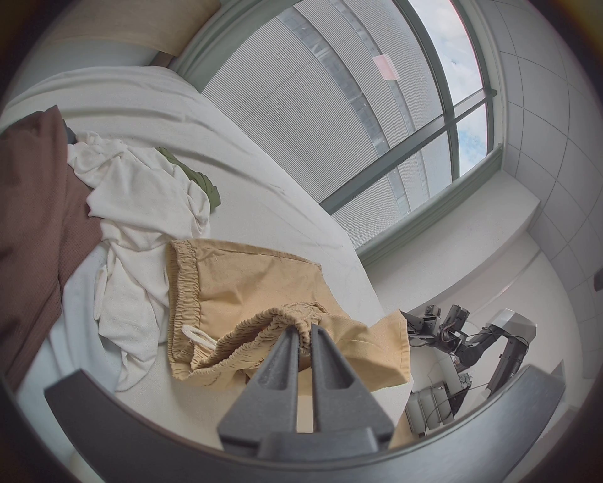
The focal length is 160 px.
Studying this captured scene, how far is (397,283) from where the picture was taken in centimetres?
176.5

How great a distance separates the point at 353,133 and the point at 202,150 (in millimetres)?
1163

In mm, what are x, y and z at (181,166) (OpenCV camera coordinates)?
(-226, -142, 246)

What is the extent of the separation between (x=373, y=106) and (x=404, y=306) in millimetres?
2021

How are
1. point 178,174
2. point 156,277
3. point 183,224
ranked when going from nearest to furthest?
point 156,277 → point 183,224 → point 178,174

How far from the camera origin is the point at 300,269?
0.455m

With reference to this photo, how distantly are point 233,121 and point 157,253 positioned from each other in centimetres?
111.4

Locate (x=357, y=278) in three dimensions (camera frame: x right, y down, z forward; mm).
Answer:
(334, 217, 925)

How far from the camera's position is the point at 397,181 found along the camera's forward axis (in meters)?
1.366

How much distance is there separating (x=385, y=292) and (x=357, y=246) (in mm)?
687

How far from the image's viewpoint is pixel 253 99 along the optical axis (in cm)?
80.1

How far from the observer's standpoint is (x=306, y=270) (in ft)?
1.553

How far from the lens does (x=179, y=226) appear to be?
0.176 meters

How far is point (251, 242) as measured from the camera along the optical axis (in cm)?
35.3

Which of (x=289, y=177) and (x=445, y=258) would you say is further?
(x=445, y=258)

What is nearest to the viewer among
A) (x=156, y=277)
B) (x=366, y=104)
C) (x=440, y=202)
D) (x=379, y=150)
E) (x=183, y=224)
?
(x=156, y=277)

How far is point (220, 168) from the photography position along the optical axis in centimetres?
40.1

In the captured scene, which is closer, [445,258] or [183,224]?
[183,224]

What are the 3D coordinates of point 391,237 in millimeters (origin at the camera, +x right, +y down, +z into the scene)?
(1056, -48, 1748)

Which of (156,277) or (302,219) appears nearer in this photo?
(156,277)

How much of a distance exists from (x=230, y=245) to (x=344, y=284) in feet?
1.821

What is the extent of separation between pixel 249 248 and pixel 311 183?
1.175 metres

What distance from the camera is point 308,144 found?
110.3 centimetres
